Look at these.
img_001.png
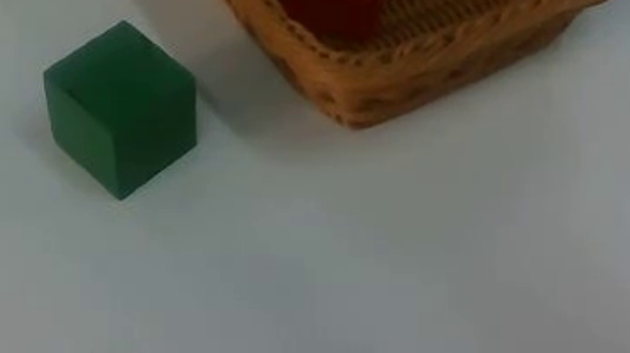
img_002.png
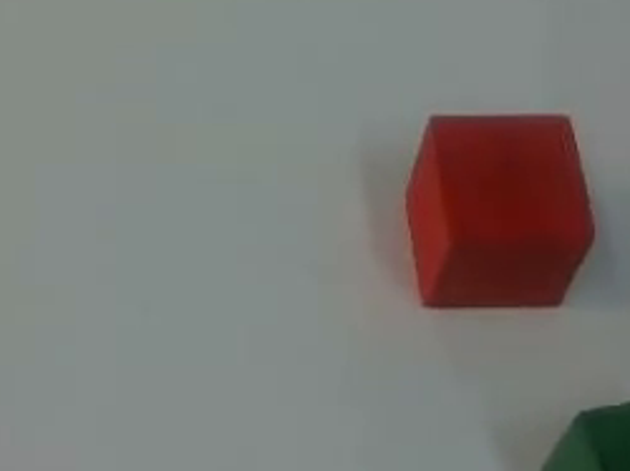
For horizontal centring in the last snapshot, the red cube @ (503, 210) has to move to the left.
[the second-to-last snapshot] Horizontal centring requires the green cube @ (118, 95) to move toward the right.
